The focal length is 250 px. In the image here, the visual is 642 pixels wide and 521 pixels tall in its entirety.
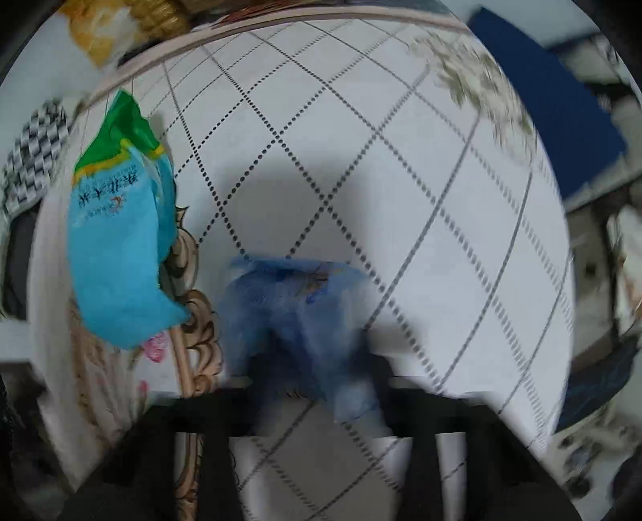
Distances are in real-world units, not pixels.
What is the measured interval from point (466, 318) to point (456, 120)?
138 mm

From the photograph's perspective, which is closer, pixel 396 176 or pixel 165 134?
pixel 396 176

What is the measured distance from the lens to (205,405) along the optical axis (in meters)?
0.07

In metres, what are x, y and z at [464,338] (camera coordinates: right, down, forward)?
(0.082, 0.037, 0.118)

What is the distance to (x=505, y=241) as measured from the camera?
12.1 cm

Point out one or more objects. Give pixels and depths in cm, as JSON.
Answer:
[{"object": "dotted diamond grid", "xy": [421, 192], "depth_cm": 13.1}]

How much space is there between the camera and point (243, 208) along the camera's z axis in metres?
0.14

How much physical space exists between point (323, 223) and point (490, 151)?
133 mm

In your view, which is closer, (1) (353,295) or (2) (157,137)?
(1) (353,295)

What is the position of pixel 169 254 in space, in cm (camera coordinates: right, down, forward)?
(-10.4, -1.3, 15.2)

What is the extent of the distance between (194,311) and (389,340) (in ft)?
0.39

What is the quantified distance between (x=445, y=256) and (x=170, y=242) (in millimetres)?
172

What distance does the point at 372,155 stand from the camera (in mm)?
137

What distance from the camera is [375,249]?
0.426 feet

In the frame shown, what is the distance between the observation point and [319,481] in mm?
119

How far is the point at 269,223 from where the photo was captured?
14.0cm

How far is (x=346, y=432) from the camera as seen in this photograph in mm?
124
